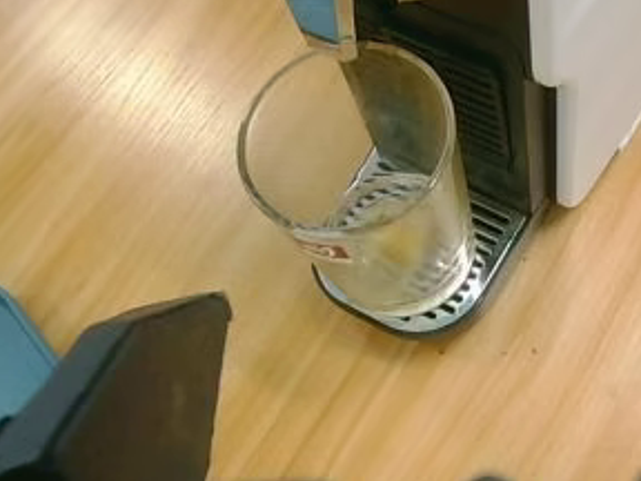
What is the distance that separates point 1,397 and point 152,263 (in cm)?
9.3

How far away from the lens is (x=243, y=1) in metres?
0.43

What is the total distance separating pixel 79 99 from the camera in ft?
1.41

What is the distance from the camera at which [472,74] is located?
0.22 meters

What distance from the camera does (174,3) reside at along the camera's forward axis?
1.456 feet

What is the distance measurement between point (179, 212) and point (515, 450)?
21.2 cm

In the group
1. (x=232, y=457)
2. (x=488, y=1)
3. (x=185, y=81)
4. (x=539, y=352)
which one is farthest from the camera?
(x=185, y=81)

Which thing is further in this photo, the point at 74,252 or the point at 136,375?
the point at 74,252

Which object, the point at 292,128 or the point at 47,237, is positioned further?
the point at 47,237

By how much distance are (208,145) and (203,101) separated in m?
0.03

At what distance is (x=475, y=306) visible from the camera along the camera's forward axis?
275 mm

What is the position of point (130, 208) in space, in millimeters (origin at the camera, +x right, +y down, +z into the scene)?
(-95, -15, 383)

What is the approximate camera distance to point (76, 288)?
370 mm

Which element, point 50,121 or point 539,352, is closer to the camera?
point 539,352

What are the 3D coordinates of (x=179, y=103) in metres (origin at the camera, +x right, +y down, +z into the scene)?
(-0.073, -0.072, 0.407)

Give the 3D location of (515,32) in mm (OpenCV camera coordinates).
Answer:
(56, -60, 194)

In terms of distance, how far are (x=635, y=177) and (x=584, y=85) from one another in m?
0.10

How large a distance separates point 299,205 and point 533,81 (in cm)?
10.0

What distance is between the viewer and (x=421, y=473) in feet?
0.89

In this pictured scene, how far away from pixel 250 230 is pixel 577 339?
0.17 metres

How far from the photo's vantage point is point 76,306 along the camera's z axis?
36.5 cm

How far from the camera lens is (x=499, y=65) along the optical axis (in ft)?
0.70

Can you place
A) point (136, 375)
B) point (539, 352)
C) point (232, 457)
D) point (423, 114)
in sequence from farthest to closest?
point (232, 457) → point (539, 352) → point (423, 114) → point (136, 375)
